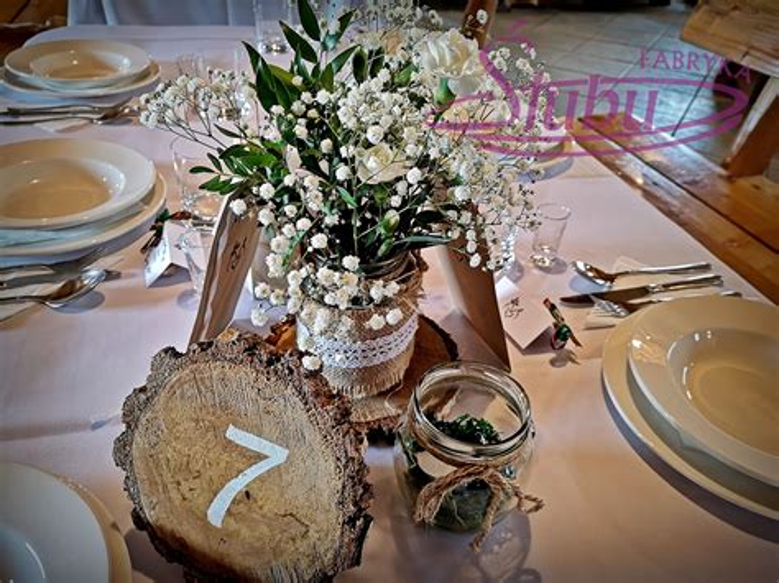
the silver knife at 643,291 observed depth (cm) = 108.3
